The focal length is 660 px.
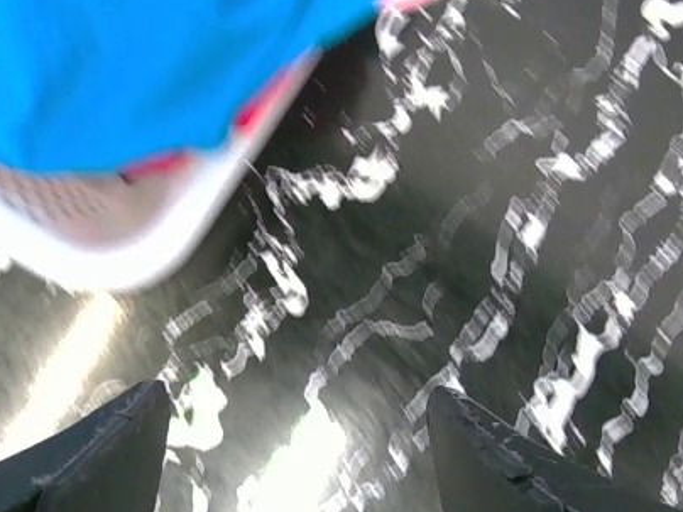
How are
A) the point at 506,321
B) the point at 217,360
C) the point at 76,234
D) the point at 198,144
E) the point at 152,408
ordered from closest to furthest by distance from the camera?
1. the point at 152,408
2. the point at 198,144
3. the point at 76,234
4. the point at 217,360
5. the point at 506,321

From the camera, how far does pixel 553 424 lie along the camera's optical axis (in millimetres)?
351

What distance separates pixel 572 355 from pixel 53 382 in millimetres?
269

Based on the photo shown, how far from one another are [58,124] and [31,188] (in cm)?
3.8

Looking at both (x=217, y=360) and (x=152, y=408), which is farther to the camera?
(x=217, y=360)

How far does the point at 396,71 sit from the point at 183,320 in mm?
167

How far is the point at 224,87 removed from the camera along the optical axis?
19.9cm

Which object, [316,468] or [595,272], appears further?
[595,272]

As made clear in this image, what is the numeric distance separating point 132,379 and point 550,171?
242mm

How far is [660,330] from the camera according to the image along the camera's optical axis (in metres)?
0.363

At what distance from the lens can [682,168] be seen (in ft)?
1.218

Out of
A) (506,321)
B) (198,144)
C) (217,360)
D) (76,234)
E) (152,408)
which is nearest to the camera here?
(152,408)

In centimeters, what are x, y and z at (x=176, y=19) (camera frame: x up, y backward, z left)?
(6.6, -19.0, 4.7)

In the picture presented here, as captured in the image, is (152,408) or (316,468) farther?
(316,468)

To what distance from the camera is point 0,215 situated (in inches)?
8.60

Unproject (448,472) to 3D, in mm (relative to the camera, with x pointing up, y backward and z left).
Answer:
(-45, -134, -22)

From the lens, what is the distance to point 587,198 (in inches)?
14.23

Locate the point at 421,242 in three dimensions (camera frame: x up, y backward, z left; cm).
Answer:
(0.6, -34.6, -4.1)

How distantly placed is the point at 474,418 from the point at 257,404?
22.0cm

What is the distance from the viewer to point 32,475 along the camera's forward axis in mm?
86

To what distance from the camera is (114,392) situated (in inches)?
12.48

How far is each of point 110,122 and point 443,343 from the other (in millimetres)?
206

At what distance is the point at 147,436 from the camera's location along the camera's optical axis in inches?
4.99
